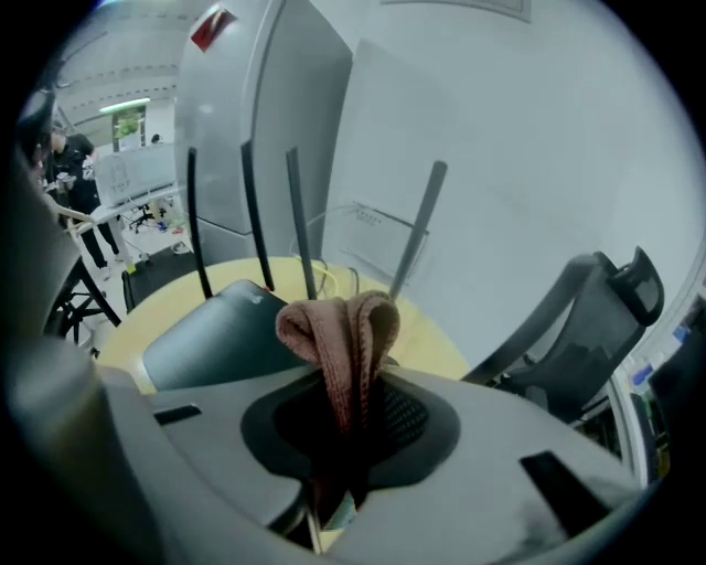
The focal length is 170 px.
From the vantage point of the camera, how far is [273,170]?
0.446m

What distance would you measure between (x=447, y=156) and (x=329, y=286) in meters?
0.454

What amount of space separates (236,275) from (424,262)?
514 mm

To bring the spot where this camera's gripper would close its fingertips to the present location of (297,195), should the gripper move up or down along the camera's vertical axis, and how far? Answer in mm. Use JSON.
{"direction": "up", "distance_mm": 132}

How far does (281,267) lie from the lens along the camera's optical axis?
0.334 m

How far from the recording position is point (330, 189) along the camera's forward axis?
1.887ft

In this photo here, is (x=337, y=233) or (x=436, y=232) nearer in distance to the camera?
(x=436, y=232)

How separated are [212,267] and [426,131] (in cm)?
62.3

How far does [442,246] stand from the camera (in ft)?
1.525

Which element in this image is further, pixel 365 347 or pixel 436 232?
pixel 436 232

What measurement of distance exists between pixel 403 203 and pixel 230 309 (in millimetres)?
503

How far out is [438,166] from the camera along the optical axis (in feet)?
0.291

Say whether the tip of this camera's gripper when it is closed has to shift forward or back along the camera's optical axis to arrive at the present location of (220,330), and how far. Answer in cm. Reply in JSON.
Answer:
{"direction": "forward", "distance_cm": 4.3}

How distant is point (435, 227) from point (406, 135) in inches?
11.22

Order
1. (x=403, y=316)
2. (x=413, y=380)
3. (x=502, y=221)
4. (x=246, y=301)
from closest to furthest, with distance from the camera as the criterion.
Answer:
(x=413, y=380) < (x=246, y=301) < (x=403, y=316) < (x=502, y=221)

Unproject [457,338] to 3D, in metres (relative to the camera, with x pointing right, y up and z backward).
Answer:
(0.394, -0.228, -0.560)

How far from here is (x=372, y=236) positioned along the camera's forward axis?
0.562 m

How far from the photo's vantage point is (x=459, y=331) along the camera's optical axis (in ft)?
1.789

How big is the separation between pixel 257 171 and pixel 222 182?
115mm

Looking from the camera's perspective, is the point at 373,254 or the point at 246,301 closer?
the point at 246,301

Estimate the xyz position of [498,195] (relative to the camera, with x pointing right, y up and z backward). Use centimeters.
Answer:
(37.3, 21.7, -32.5)

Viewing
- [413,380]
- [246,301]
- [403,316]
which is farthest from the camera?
[403,316]

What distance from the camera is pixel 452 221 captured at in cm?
41.9

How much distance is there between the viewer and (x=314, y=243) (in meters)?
0.874

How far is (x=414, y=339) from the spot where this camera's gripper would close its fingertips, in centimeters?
18.6

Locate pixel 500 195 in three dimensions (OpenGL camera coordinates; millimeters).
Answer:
(379, 217, -322)

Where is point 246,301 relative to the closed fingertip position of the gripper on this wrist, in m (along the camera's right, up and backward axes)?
(-0.131, 0.024, -0.082)
